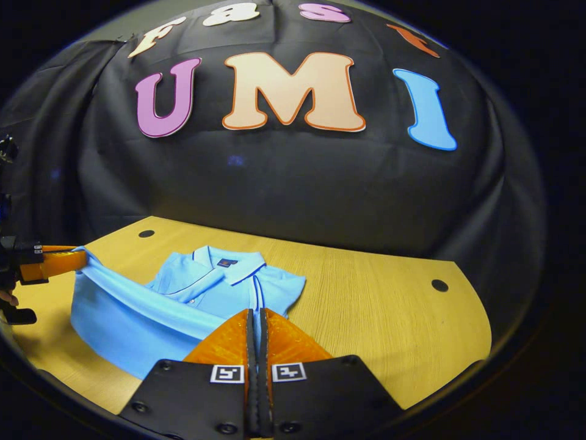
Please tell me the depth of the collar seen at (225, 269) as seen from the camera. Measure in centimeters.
38.5 cm

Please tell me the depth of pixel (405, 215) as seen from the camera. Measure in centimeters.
46.9 cm

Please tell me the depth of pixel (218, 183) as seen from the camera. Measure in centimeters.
51.9 cm

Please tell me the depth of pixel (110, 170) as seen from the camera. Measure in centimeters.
48.8 cm

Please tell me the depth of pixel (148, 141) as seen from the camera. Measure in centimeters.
45.2 cm

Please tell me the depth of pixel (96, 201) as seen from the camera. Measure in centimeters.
52.1 cm

